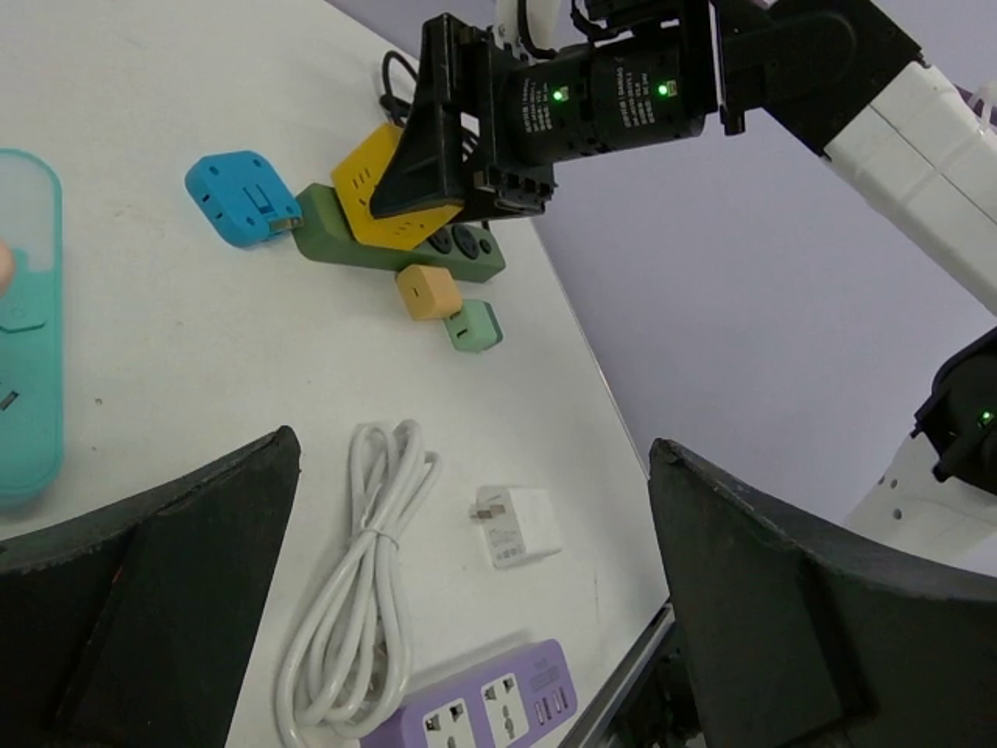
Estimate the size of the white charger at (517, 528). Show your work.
Physical size ≈ 5.6 cm
Opposite edges: (503, 486), (528, 561)
Apparent size = √((528 - 503)² + (561 - 486)²) = 79 px
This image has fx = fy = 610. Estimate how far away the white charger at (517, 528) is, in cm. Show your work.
Depth = focal length · physical size / apparent size = 610 · 5.6 / 79 = 43.2 cm
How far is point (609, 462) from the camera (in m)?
0.690
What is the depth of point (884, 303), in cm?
68.6
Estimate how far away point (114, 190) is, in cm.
32.2
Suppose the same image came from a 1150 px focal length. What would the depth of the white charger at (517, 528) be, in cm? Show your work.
Depth = focal length · physical size / apparent size = 1150 · 5.6 / 79 = 81.5 cm
